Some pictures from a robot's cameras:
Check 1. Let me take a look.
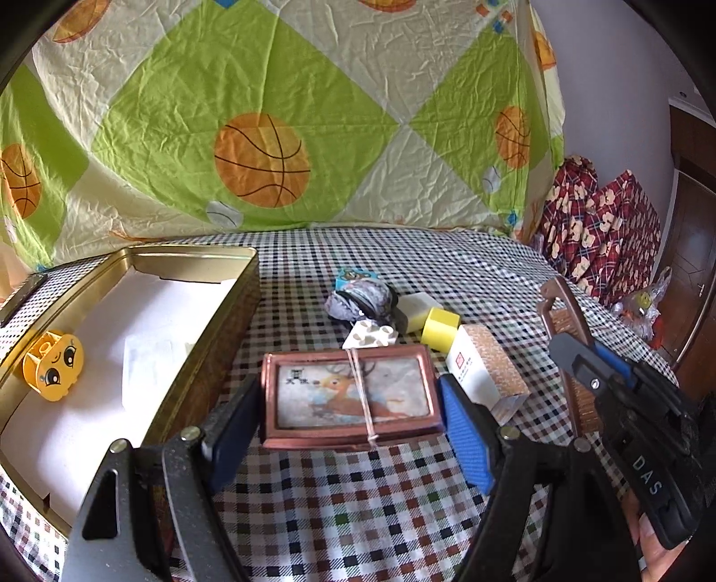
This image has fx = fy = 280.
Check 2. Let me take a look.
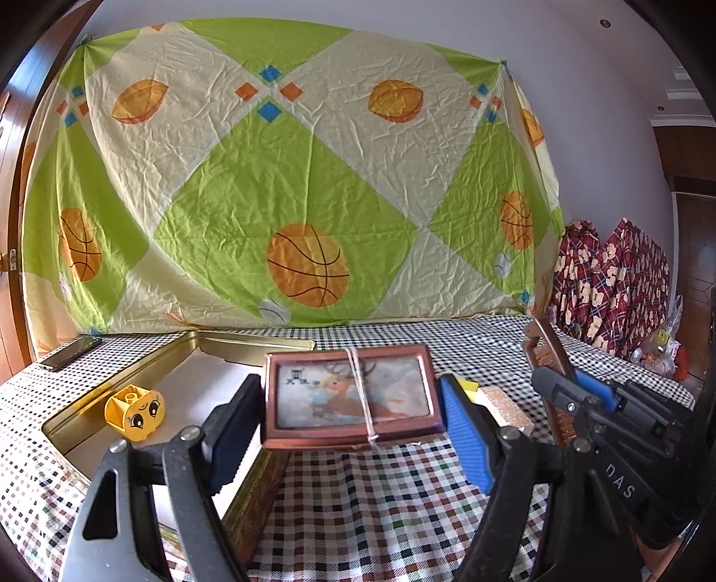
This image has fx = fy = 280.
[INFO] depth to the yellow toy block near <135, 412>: 17.3 centimeters
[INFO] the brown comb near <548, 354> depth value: 14.0 centimeters
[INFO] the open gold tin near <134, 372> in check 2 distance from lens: 23.5 centimeters
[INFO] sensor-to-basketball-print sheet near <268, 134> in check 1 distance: 34.4 centimeters
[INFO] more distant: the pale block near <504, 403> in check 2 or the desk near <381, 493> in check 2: the pale block
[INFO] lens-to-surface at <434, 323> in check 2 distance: 59.0 centimeters
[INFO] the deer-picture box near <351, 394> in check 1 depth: 10.3 centimeters
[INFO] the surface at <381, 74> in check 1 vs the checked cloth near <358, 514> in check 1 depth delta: 22.2 centimeters
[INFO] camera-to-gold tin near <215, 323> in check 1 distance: 16.5 centimeters
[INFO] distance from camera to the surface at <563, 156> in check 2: 58.6 centimeters
